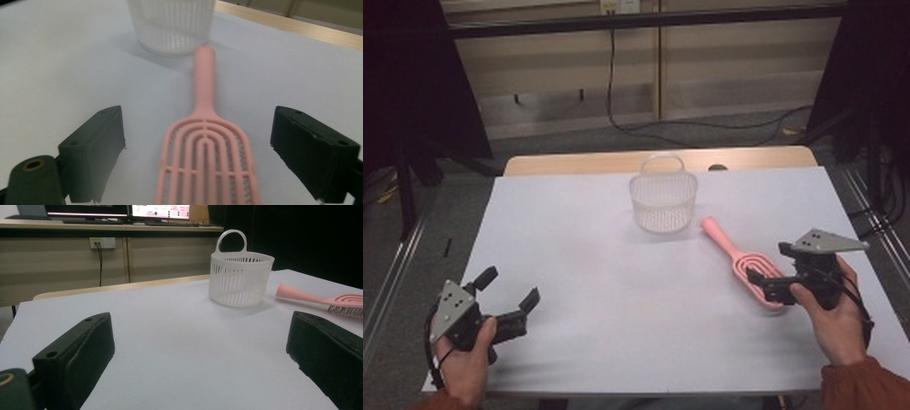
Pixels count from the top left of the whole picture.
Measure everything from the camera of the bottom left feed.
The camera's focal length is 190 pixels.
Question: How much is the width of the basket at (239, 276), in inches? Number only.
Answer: 4.8

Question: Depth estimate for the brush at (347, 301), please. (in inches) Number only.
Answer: 13.9

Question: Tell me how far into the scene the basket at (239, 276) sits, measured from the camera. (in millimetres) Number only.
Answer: 343

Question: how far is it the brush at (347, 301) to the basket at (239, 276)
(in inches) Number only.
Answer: 8.5

